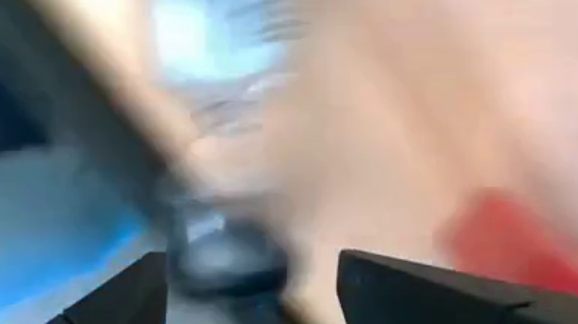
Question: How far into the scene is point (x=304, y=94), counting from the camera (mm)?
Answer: 165

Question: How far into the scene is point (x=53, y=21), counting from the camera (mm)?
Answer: 160

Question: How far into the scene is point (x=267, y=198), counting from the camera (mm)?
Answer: 176

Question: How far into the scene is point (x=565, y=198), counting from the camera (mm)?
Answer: 172

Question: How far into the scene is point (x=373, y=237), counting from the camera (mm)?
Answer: 178

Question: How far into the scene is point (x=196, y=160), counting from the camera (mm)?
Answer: 173

